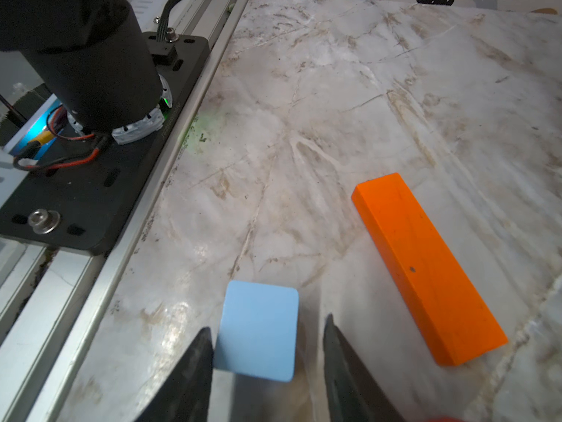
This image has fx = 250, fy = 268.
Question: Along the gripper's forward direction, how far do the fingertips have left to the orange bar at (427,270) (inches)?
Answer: 1.3 in

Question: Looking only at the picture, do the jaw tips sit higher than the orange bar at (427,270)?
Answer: no

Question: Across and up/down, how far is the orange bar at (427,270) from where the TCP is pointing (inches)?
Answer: right: 3.0 in and up: 0.2 in

